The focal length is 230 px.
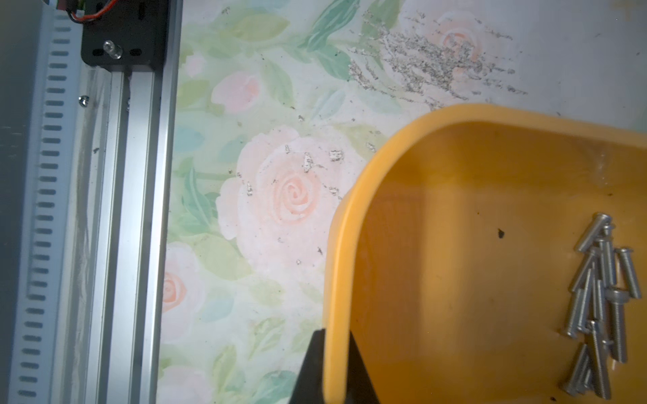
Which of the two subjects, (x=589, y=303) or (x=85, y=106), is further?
(x=85, y=106)

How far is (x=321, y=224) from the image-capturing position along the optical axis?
0.190 meters

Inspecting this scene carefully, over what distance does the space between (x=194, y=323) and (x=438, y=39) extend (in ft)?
1.018

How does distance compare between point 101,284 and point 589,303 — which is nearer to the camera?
point 589,303

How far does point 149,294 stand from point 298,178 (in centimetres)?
16.5

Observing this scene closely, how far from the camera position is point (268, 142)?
0.199m

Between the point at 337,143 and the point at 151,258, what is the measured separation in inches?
7.56

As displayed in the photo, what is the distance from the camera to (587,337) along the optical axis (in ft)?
0.587

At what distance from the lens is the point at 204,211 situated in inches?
7.88

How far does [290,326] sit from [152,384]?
0.439 ft

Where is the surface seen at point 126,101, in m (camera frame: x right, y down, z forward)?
(-0.188, -0.095, 0.212)

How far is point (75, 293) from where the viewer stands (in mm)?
205

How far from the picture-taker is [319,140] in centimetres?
19.6

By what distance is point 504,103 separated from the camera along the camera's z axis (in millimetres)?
188

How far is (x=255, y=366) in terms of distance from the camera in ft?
0.623

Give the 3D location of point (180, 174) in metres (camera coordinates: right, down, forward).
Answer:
(-0.132, -0.030, 0.204)

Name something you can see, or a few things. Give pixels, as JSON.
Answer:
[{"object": "storage box", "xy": [455, 279]}, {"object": "screws", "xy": [599, 304]}]
